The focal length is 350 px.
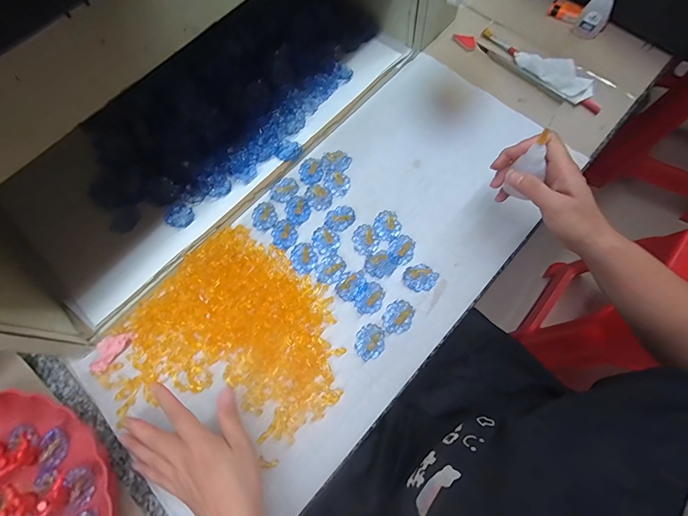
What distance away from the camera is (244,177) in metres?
0.435

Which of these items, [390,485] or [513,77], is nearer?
[390,485]

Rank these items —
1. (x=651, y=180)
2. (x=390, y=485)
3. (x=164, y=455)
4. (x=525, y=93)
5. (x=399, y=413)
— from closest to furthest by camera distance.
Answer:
(x=164, y=455) → (x=390, y=485) → (x=399, y=413) → (x=525, y=93) → (x=651, y=180)

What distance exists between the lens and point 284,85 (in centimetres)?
45.0

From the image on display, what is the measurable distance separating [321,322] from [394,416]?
0.156m

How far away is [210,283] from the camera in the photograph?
1.334 feet

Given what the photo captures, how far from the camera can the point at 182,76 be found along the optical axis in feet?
1.374

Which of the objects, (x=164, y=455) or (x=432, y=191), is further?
(x=432, y=191)

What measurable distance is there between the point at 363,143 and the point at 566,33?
1.112 feet

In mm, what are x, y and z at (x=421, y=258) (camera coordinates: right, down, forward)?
(90, 1, 410)

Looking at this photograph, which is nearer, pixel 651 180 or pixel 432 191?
pixel 432 191

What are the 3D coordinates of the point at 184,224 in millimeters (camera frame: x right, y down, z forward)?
(-186, -40, 414)

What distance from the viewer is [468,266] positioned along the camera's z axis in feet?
1.331

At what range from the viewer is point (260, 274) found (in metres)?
0.410

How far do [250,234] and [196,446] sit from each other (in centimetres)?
22.8

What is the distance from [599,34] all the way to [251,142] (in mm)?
514

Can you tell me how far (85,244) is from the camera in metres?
0.441

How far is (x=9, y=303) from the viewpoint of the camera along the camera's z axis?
32.2cm

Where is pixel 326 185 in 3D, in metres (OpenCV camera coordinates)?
(-0.023, -0.093, 0.449)

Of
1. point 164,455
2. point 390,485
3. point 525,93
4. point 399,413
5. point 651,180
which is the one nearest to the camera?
point 164,455

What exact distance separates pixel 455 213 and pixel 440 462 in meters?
0.271

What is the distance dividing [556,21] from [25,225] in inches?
30.36

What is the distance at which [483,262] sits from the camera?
40.5cm
